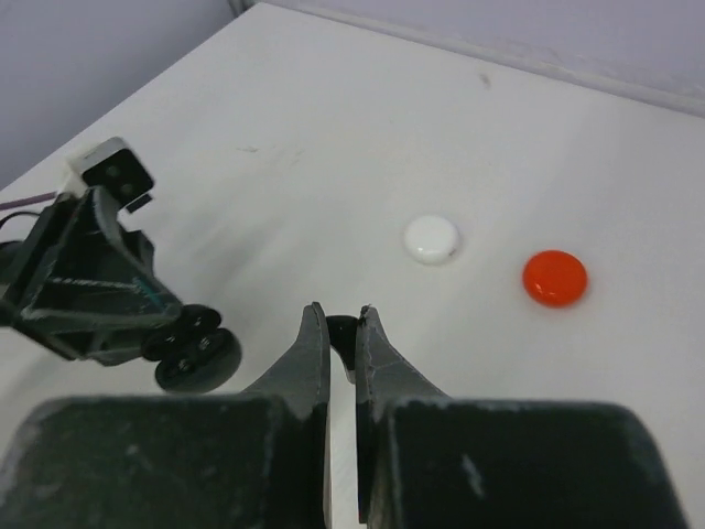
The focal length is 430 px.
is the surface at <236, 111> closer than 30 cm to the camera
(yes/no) No
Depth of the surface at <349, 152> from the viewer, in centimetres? 49 cm
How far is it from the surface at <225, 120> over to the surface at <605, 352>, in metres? 0.50 m
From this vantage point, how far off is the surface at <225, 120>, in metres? 0.56 m
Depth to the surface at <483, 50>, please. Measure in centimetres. 53 cm
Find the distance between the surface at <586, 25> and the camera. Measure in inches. 17 in
